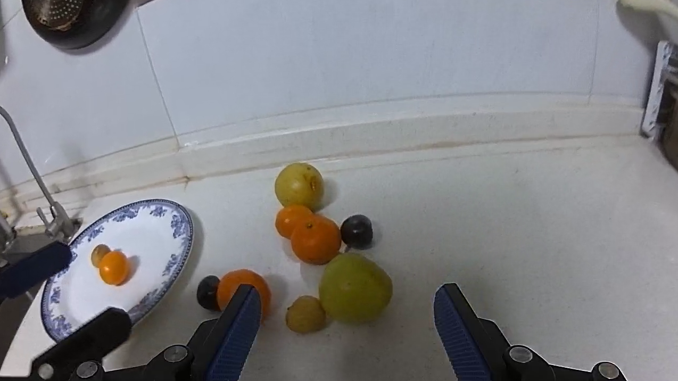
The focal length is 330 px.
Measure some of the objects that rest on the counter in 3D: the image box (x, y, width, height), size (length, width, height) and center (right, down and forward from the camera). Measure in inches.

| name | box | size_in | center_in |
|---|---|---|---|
| green round fruit | [318, 253, 75, 71] | [1.6, 1.3, 1.9] | [0.5, 2.9, 8.0] |
| green round fruit | [285, 295, 41, 39] | [1.0, 0.7, 0.9] | [-0.8, 3.5, 8.3] |

